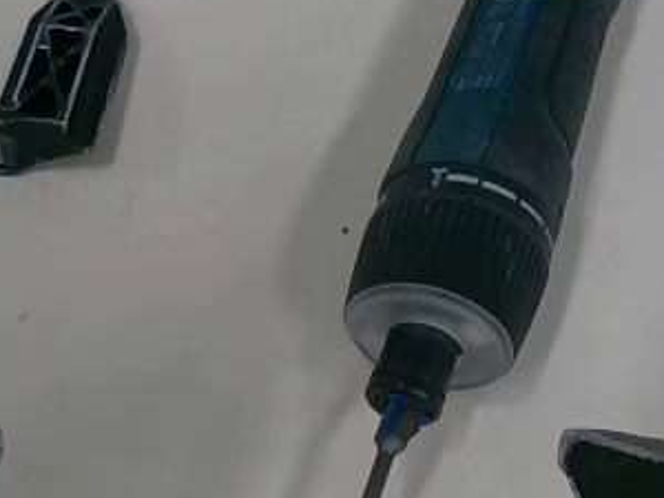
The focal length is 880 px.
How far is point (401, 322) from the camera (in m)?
0.169
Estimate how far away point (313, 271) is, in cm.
20.8
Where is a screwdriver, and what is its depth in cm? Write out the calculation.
Position in the image: (463, 226)
Opposite edges: (344, 315), (508, 369)
Size in the image = √((508 − 344)² + (369 − 315)²) = 173 px
Actual size ≈ 3.3 cm
Distance = focal length × actual size / size in the image = 880 × 3.3 / 173 = 16.8 cm
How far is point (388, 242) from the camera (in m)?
0.173
